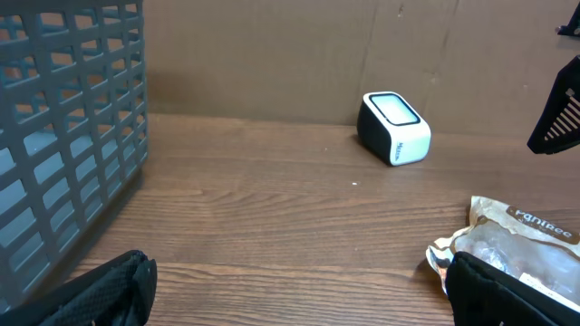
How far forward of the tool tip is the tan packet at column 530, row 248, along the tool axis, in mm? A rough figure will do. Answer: Approx. 169 millimeters
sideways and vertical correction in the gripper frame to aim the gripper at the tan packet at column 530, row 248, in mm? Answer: 255 millimeters right and 145 millimeters down
